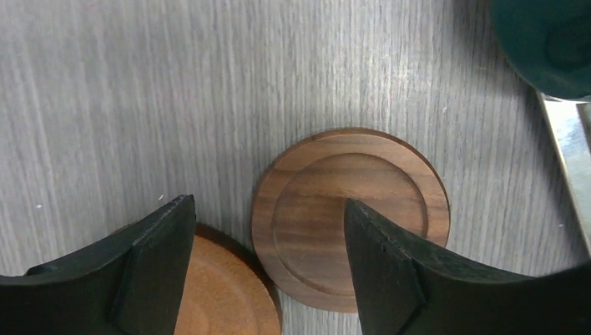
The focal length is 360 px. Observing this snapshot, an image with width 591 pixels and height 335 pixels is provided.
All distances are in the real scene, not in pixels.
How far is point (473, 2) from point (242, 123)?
10.6 cm

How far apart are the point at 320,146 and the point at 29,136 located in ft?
0.44

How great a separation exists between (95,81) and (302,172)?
0.10 meters

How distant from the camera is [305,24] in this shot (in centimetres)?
14.8

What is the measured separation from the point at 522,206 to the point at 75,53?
210 millimetres

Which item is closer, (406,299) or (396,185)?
(406,299)

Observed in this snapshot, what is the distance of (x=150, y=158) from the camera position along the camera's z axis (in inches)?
6.41

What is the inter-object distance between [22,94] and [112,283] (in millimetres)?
132

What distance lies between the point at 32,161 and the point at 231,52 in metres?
0.11

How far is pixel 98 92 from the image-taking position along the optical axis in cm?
15.5

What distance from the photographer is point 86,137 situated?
0.16 meters

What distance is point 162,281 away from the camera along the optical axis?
105 millimetres

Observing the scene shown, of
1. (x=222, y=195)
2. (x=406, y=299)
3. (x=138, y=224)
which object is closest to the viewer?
(x=406, y=299)

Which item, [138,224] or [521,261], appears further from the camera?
[521,261]

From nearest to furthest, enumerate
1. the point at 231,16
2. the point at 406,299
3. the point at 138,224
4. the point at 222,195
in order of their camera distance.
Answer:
the point at 406,299 < the point at 138,224 < the point at 231,16 < the point at 222,195

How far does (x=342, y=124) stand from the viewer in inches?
6.24

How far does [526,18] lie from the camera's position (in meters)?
0.12

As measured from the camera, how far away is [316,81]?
154 millimetres

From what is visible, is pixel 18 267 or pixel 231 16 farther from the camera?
pixel 18 267

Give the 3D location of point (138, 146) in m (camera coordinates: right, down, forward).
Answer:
(-0.072, -0.010, 0.161)

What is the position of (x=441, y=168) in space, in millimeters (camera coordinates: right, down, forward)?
(65, 0, 163)

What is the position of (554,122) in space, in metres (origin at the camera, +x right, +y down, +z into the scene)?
(0.103, -0.018, 0.148)

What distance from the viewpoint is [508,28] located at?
0.12m
